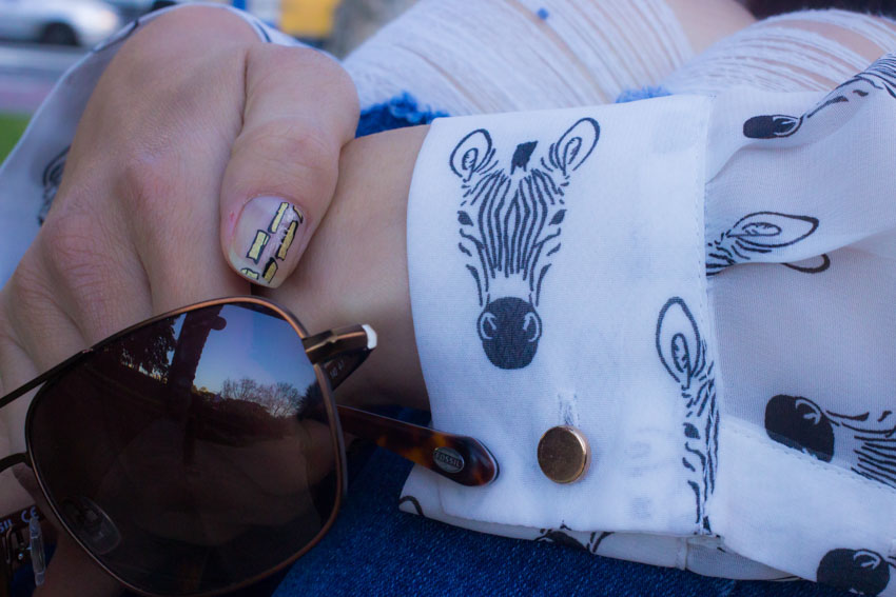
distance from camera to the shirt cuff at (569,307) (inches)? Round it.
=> 9
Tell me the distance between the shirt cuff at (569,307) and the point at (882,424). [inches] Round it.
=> 3
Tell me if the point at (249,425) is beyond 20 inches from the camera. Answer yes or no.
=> No.
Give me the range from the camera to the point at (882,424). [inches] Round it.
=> 8
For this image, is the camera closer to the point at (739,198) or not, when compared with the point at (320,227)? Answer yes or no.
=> Yes.
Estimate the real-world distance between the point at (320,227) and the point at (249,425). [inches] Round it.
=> 2
